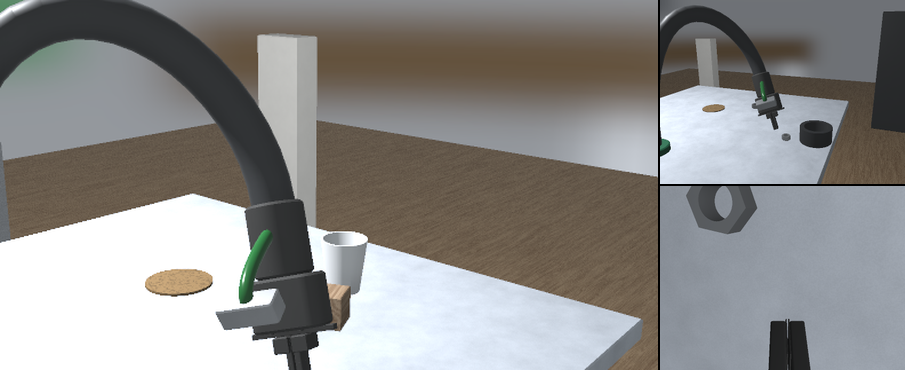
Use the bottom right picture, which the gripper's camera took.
[request] Does the spot at pixel (x=740, y=199) sit beyond the 18 cm mark from the camera? Reply YES or NO.
[reply] NO.
[request] Checking: how far is the nut seen at (x=706, y=201) from my camera right now?
[reply] Depth: 11.1 cm.
[request] what depth is the spot at pixel (x=878, y=216) at
[reply] The depth is 9.9 cm.
[request] Estimate the distance from the camera to the spot at pixel (x=732, y=191).
[reply] I'd say 9.9 cm.
[request] what is distance of the spot at pixel (x=727, y=365) to the camera
[reply] Approximately 14.4 cm.
[request] Need the camera-distance difference: the spot at pixel (x=734, y=323) minus the spot at pixel (x=897, y=223).
[reply] The spot at pixel (x=734, y=323) sits 3.6 cm further back.
